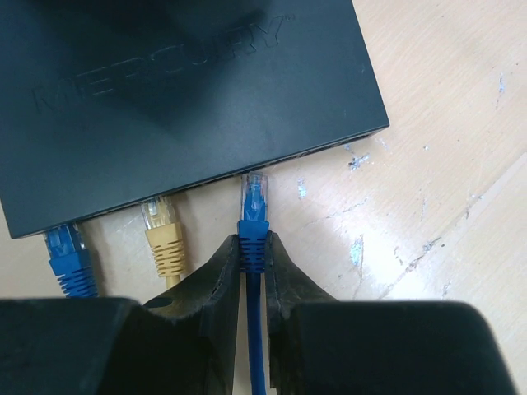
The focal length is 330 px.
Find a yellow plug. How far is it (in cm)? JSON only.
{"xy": [163, 228], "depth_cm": 13.7}
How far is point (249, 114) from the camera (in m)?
0.13
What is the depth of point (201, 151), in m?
0.13
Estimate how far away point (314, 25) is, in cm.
13.0
